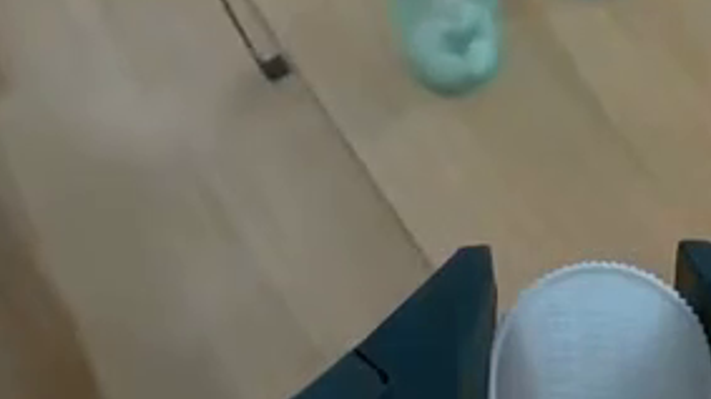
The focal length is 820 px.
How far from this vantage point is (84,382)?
1.120ft

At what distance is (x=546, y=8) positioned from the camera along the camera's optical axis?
0.619 feet

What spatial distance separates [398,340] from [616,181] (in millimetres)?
102

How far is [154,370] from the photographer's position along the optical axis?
336 millimetres

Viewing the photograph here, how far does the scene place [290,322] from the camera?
331 mm

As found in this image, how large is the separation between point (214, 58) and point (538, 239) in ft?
0.876

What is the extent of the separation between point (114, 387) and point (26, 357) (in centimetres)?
4.0

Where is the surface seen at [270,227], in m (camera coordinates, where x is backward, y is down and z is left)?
(-0.352, 0.011, 0.033)

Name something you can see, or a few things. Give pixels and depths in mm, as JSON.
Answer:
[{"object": "white-capped red bottle", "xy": [601, 390], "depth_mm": 84}]

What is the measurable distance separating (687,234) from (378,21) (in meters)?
0.090

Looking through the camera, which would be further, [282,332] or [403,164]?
[282,332]

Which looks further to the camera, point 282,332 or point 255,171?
point 255,171

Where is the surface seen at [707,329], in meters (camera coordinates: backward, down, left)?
(-0.084, 0.014, -0.038)

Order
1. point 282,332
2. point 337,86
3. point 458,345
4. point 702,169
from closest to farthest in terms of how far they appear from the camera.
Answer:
point 458,345 < point 702,169 < point 337,86 < point 282,332

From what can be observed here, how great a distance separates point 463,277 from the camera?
0.311 ft

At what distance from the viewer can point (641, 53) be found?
0.177 m

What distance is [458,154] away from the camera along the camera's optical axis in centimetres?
17.7

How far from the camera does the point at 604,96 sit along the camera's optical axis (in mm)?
175
